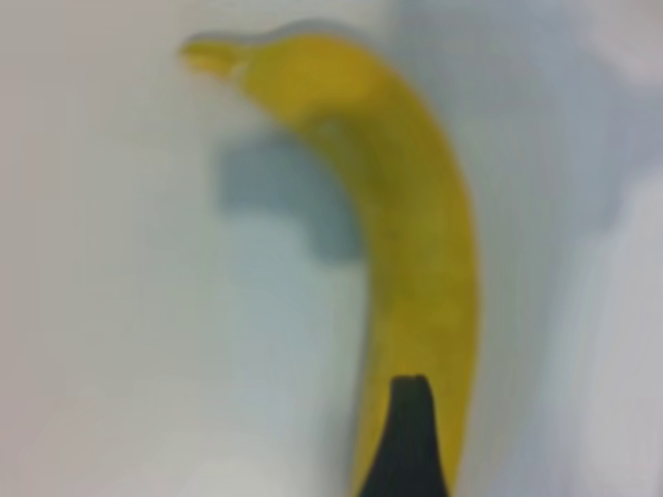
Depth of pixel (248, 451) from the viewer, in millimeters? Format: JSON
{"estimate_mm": 236}

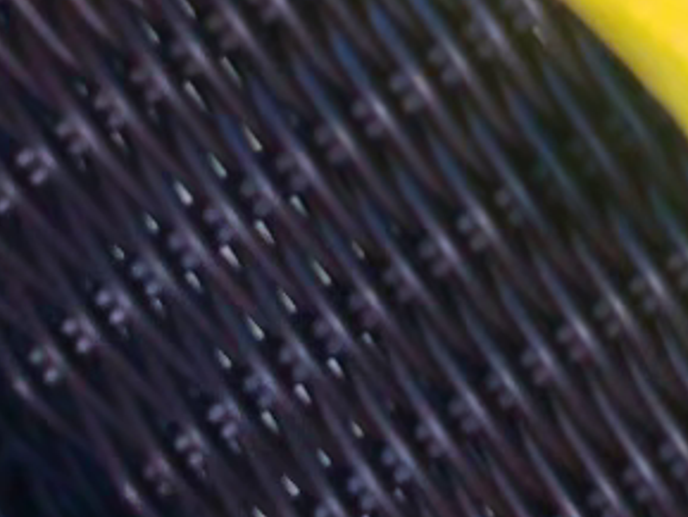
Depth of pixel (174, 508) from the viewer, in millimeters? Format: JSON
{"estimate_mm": 227}

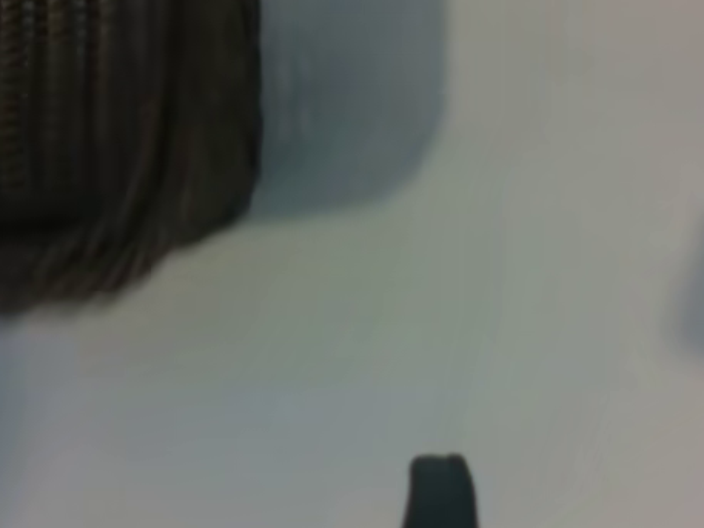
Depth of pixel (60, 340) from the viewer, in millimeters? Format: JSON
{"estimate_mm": 364}

